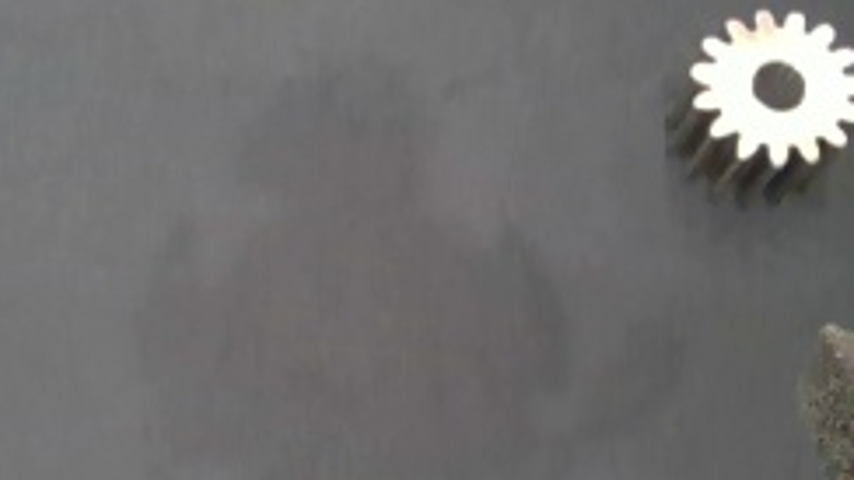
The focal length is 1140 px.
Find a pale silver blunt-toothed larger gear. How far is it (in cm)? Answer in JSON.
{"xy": [764, 113], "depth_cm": 33.0}
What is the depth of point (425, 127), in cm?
36.9
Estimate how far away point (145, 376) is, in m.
0.353
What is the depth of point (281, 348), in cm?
35.4
